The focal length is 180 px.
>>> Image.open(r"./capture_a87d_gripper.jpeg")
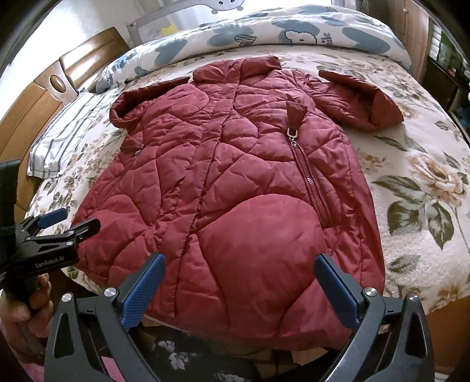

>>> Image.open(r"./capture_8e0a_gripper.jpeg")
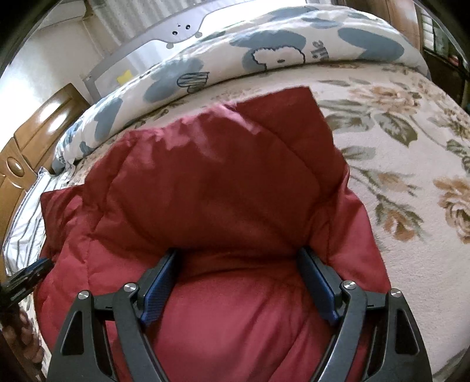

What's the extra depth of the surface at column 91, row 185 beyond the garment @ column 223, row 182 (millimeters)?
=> 27
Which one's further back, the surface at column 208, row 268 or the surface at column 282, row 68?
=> surface at column 282, row 68
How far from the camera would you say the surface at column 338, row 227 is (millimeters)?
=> 101
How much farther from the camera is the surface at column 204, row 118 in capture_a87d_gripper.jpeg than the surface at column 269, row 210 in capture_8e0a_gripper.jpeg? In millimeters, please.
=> 229
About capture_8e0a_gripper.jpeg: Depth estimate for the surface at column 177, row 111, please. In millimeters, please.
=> 459
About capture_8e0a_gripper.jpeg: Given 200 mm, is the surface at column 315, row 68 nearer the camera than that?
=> no
